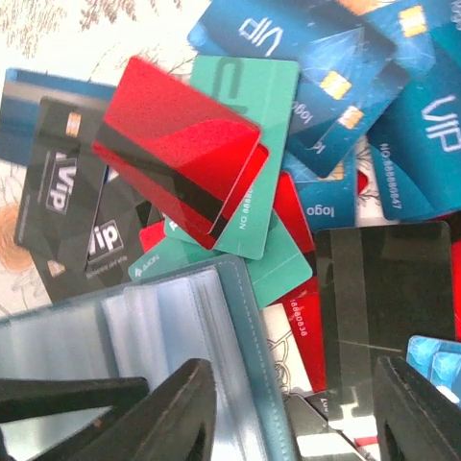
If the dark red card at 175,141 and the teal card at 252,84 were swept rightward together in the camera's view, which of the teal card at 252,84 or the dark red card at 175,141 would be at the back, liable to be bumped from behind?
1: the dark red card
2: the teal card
1
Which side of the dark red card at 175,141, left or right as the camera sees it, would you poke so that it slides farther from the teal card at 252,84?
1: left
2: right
2
